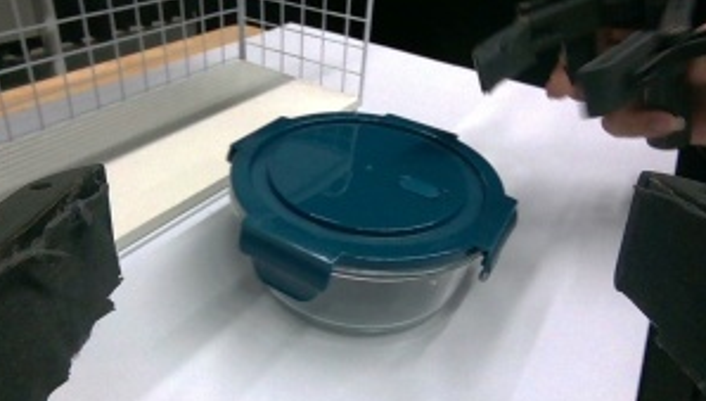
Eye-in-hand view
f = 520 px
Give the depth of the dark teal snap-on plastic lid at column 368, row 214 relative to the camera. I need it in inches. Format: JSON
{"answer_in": 9.7}
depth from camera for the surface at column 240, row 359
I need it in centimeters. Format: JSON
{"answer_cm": 25.4}
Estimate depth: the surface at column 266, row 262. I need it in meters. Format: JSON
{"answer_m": 0.233}
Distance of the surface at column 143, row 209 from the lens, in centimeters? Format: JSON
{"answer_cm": 32.0}
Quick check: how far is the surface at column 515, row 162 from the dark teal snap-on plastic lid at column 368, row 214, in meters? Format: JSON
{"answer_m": 0.244}
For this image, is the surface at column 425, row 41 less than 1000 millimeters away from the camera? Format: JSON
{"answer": true}
